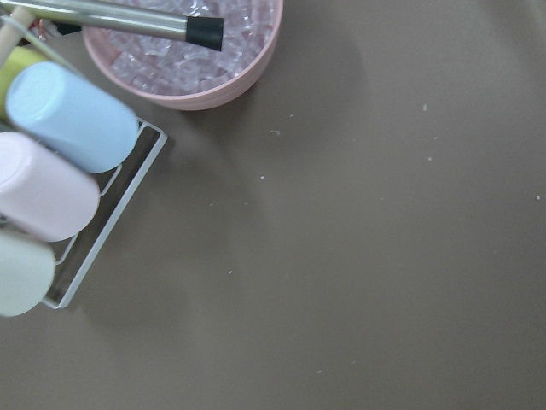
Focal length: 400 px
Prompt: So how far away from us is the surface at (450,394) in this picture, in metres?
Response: 0.377 metres

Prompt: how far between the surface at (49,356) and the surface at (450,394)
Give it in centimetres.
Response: 40.9 centimetres

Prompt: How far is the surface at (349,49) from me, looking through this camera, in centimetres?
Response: 45.6 centimetres

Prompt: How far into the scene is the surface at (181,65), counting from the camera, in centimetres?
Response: 42.8 centimetres

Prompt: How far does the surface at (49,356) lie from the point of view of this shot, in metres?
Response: 0.422 metres

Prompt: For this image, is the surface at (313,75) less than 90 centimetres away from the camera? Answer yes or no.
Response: Yes

